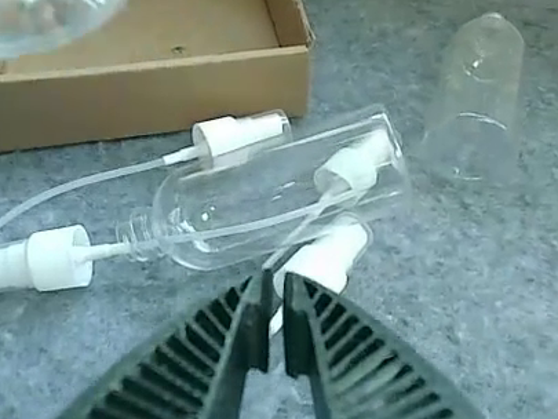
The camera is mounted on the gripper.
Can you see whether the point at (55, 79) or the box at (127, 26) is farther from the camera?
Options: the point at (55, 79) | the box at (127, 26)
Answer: the box at (127, 26)
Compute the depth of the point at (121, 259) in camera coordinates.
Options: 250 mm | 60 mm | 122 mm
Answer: 250 mm
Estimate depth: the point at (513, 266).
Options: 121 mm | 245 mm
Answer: 245 mm
